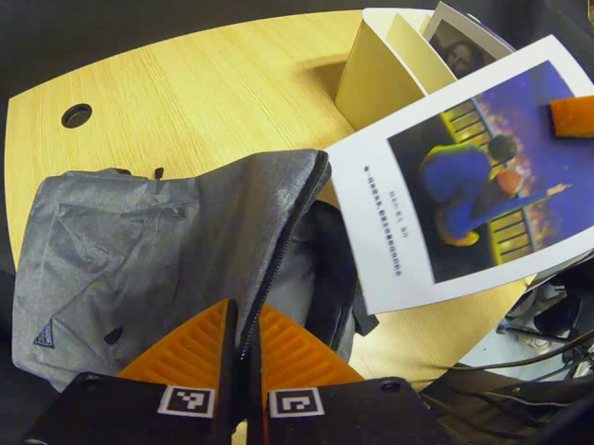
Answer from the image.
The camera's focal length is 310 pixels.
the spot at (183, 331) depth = 0.109 m
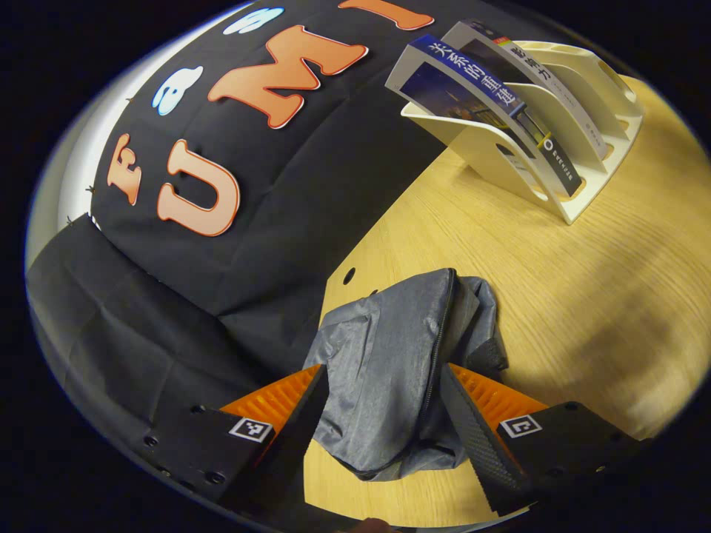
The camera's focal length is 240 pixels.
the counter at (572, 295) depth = 0.148 m
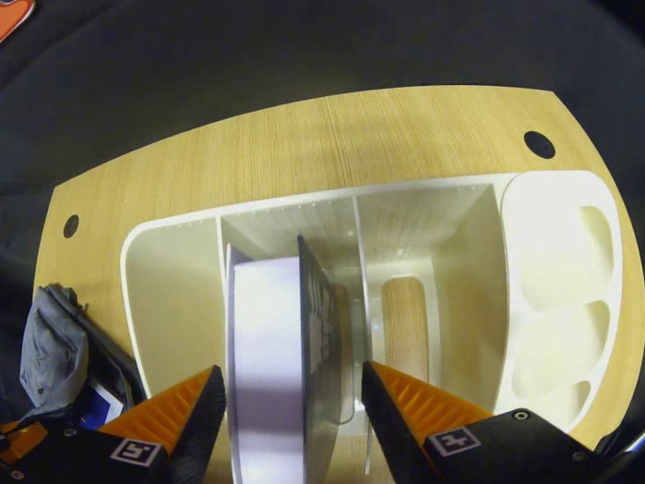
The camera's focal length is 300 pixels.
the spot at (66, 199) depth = 0.494 m
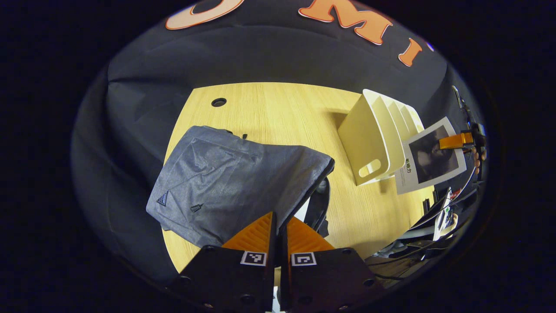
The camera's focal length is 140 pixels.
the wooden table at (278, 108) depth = 0.454 m
